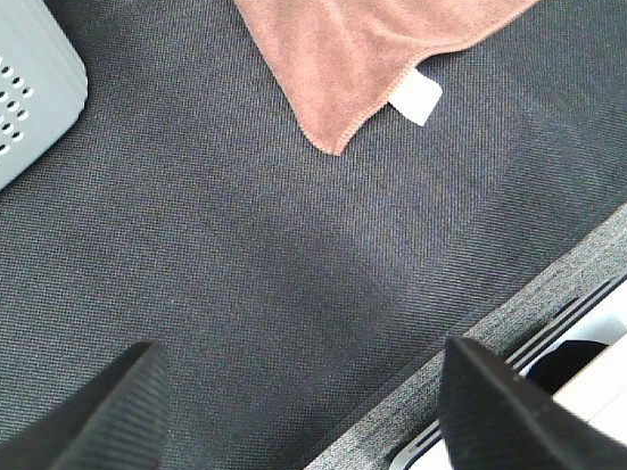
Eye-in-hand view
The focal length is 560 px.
### Suppose the small white tag at pixel x=415, y=97 gets flicked horizontally so it crosses the whole picture before leaving. Does it go right or left?
Left

### If this photo were placed immediately to the right of another photo, would the small white tag at pixel x=415, y=97 be closer to the join than to this photo's outer edge?
No

